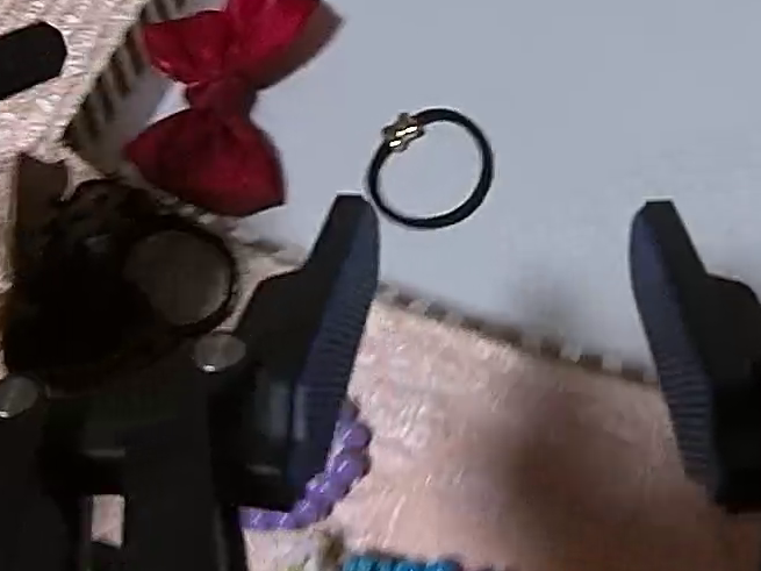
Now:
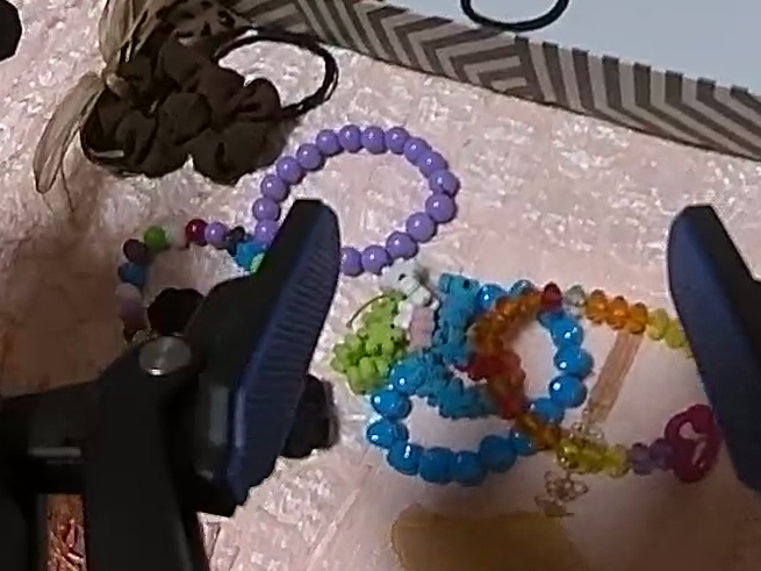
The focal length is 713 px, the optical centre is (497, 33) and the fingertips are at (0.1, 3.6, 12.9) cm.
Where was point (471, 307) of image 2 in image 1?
out of view
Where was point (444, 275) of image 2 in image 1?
[353, 553]
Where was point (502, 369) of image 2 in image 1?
out of view
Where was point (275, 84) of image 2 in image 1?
[173, 303]
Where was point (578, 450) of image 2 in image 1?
out of view
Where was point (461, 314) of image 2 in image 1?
out of view
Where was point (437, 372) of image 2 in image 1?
out of view
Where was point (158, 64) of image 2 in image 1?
[59, 279]
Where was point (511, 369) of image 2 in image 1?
out of view
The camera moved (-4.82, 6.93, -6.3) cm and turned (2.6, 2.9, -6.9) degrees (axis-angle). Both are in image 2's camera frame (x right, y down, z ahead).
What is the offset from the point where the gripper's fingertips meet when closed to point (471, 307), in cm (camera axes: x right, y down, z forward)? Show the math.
Match in image 1: out of view, so can't triangulate
Depth: about 19.5 cm
Right of the camera: about -0.7 cm
Down from the camera: about 7.9 cm
Offset = (right, down, depth) - fingertips = (-0.7, 7.9, 19.5) - (0.1, 3.6, 12.9) = (-0.8, 4.3, 6.6) cm
Is that point where the fingertips would close? no
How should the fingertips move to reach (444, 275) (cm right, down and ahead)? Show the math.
Match in image 1: (353, 553)
Lens distortion: too large to triangulate
Depth: about 20.5 cm
Right of the camera: about -1.6 cm
Down from the camera: about 7.2 cm
Offset = (right, down, depth) - fingertips = (-1.6, 7.2, 20.5) - (0.1, 3.6, 12.9) = (-1.7, 3.6, 7.6) cm
Is that point where the fingertips would close? no
